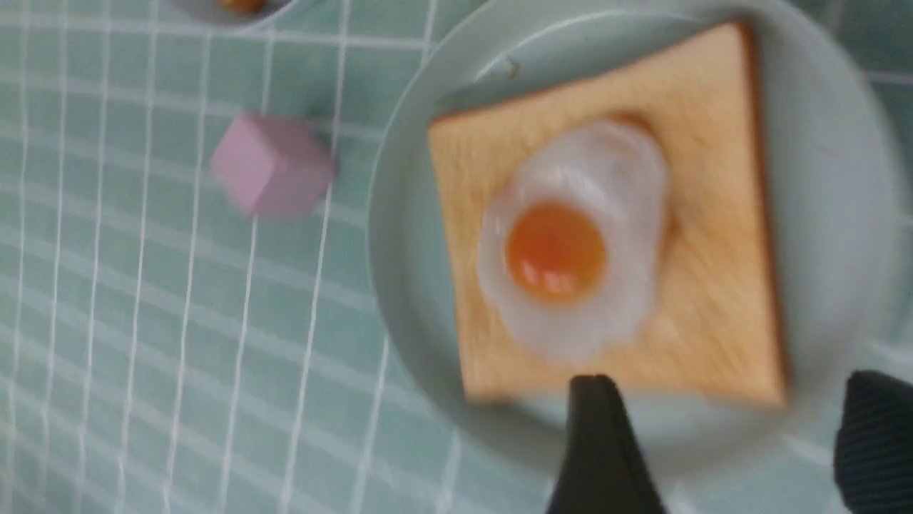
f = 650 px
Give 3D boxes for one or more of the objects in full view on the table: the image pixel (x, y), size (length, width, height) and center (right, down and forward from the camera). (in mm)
- pink block: [269, 166]; [37, 32, 35]; [-78, -40, 289] mm

